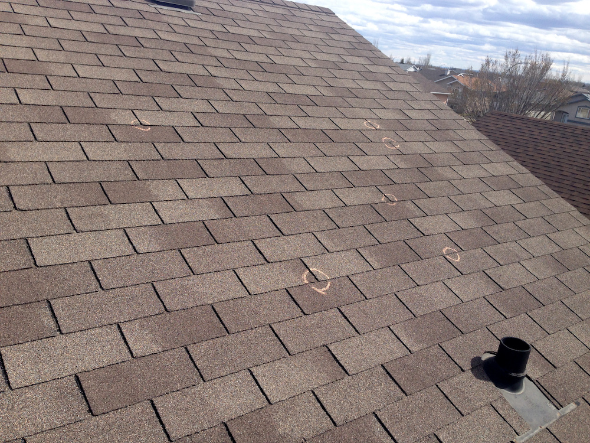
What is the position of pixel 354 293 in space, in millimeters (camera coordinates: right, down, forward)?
(441, 528, 3494)

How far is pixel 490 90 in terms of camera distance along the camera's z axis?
36562 mm

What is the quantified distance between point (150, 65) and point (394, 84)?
366cm

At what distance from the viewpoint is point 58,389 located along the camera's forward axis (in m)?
2.19

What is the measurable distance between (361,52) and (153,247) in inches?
230

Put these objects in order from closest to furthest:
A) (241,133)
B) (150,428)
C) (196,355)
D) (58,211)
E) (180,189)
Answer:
(150,428)
(196,355)
(58,211)
(180,189)
(241,133)

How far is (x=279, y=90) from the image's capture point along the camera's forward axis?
19.0 feet

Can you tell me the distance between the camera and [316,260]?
143 inches

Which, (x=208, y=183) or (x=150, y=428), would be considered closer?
(x=150, y=428)

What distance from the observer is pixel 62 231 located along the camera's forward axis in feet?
9.77

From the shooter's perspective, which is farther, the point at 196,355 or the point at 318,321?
the point at 318,321

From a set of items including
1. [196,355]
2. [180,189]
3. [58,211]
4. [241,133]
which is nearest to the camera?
[196,355]

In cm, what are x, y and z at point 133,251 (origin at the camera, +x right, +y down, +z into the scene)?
(-104, 20, 305)

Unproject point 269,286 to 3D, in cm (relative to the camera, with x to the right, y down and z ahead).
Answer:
(-17, 44, 325)

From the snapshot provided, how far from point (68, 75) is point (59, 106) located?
0.65 m

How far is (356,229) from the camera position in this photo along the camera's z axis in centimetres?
413

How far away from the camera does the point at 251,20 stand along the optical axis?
293 inches

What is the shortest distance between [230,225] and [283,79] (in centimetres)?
308

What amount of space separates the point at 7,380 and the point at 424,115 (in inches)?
233

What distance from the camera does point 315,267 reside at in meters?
3.57

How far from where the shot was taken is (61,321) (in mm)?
2488

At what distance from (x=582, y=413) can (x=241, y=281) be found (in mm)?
2626

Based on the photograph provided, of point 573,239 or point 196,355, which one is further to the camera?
point 573,239
